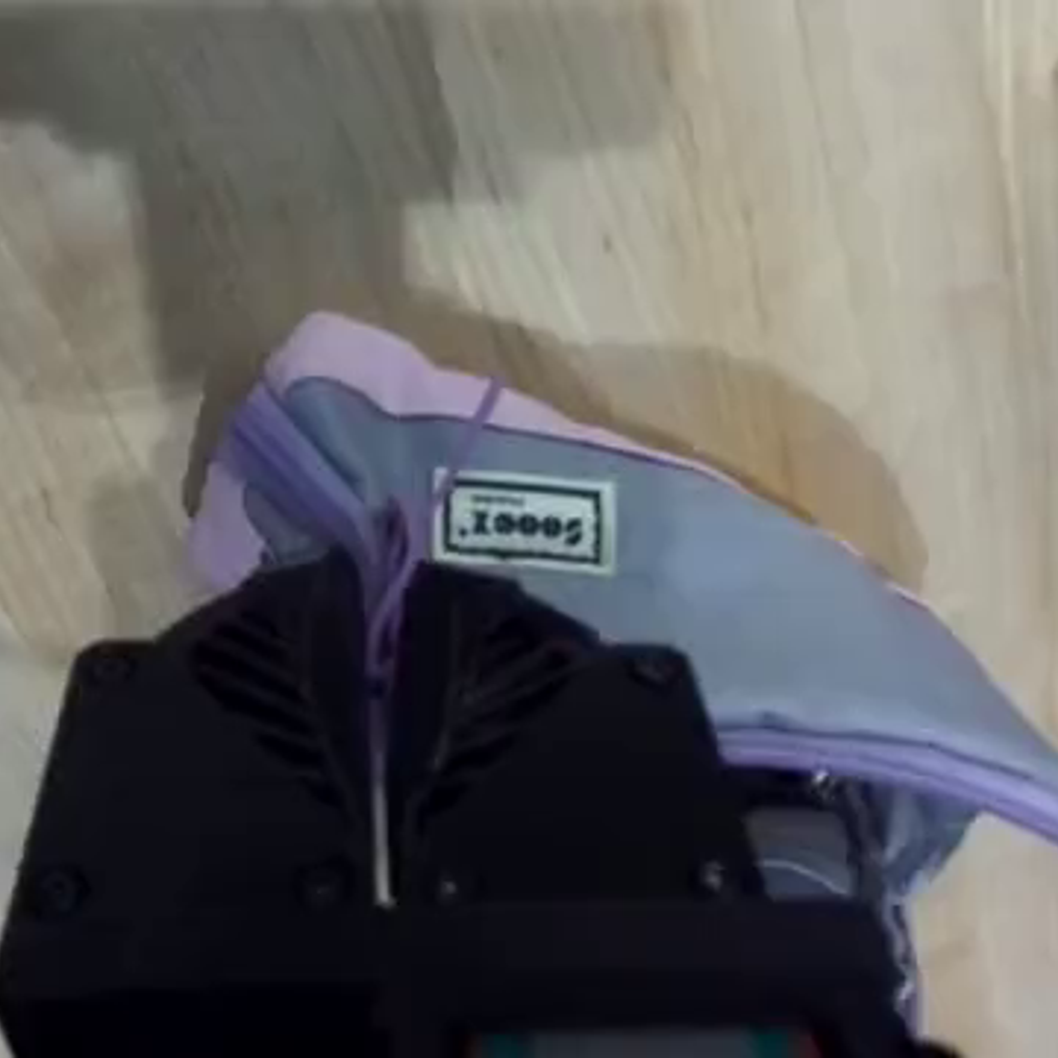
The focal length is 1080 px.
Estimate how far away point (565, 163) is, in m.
0.250
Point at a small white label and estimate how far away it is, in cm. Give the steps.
Position in the image: (527, 524)
Edge pixels: (438, 515), (614, 528)
Size in pixels = √((614 − 438)² + (528 − 515)²) = 176 px
Actual size ≈ 3.6 cm
Depth = focal length × actual size ÷ size in pixels = 1080 × 3.6 ÷ 176 = 22.1 cm
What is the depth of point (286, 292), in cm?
24.9
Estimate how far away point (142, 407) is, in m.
0.252
